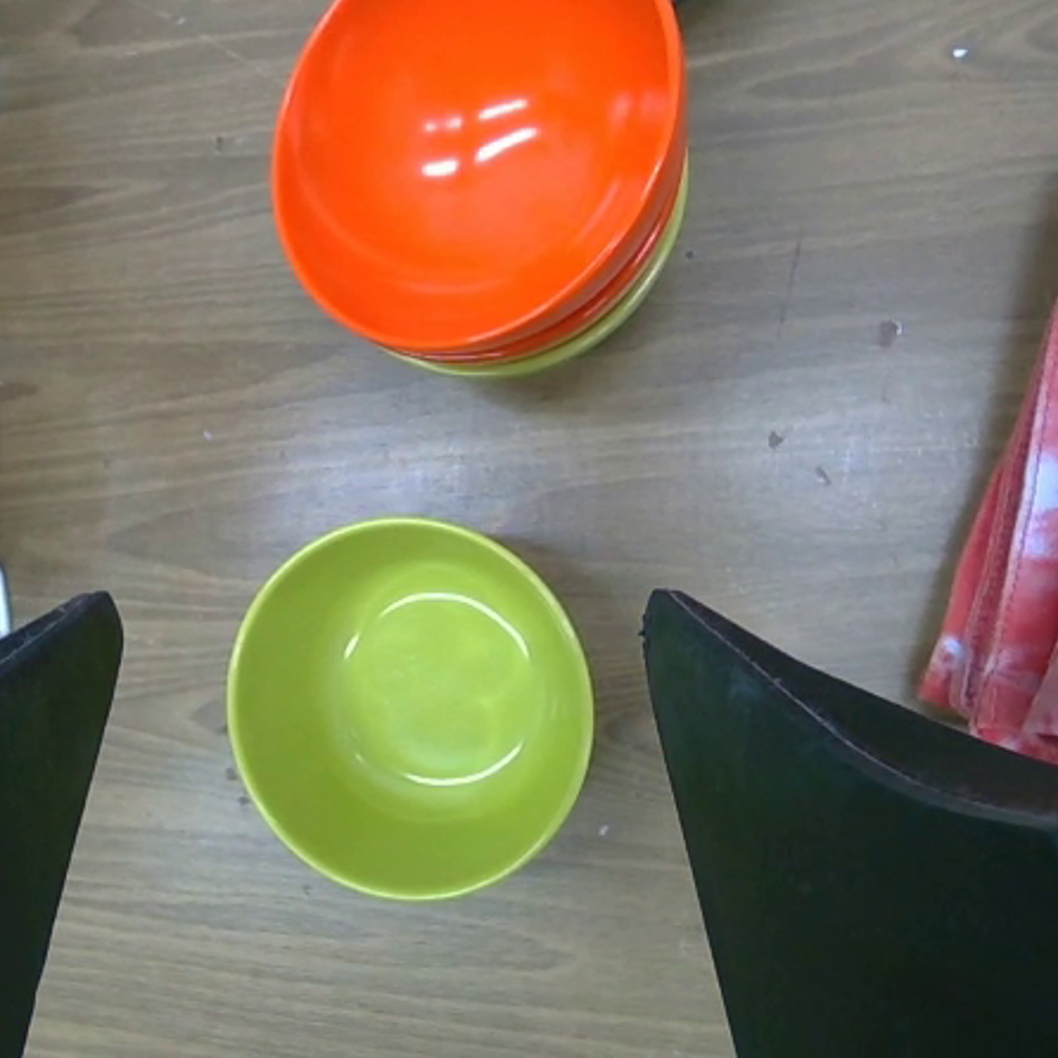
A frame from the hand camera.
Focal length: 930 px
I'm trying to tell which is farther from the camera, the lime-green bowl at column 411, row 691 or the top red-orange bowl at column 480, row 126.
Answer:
The lime-green bowl.
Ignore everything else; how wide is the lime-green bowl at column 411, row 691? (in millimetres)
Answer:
About 112 millimetres.
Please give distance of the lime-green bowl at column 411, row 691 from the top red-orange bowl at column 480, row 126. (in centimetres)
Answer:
About 18.1 centimetres.
